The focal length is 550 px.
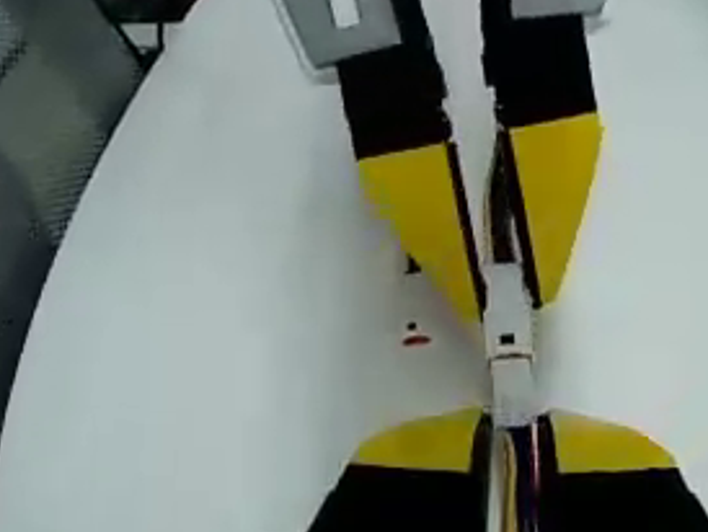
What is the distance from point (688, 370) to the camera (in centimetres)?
15.9

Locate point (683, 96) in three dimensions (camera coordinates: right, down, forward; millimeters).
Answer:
(164, -83, 226)

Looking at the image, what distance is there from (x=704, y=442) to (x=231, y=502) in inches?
6.17

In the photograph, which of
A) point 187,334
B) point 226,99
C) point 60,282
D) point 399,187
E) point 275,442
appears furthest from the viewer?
point 226,99

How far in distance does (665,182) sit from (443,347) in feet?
0.394

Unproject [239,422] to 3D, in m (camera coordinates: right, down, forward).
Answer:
(-0.043, 0.055, 0.184)

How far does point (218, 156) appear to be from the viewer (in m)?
0.256

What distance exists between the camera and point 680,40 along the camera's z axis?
24.9 centimetres

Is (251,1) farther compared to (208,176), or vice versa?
(251,1)

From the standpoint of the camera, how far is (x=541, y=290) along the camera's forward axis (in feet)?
0.411

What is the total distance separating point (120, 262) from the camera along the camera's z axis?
0.232 m

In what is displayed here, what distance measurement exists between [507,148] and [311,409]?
0.114 m

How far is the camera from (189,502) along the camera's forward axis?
0.563ft

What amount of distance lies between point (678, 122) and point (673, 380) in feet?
0.437

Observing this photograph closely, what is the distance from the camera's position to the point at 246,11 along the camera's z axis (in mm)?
329

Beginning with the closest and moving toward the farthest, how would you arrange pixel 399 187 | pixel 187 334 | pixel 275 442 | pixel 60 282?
pixel 399 187 → pixel 275 442 → pixel 187 334 → pixel 60 282

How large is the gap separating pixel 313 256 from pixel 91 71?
0.617ft

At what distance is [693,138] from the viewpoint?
0.211m

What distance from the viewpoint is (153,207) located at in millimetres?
245

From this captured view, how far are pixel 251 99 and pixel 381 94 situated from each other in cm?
18.0

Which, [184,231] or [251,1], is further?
[251,1]

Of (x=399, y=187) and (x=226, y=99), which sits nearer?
(x=399, y=187)

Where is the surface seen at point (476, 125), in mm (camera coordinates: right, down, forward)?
(56, -65, 238)
